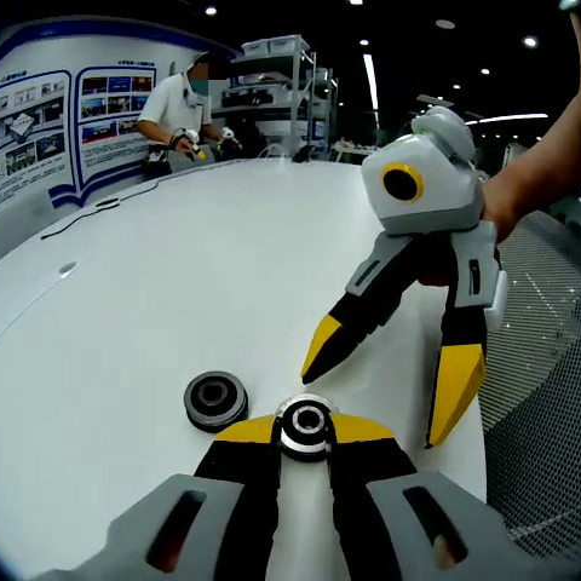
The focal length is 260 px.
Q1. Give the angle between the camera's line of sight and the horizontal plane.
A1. 35 degrees.

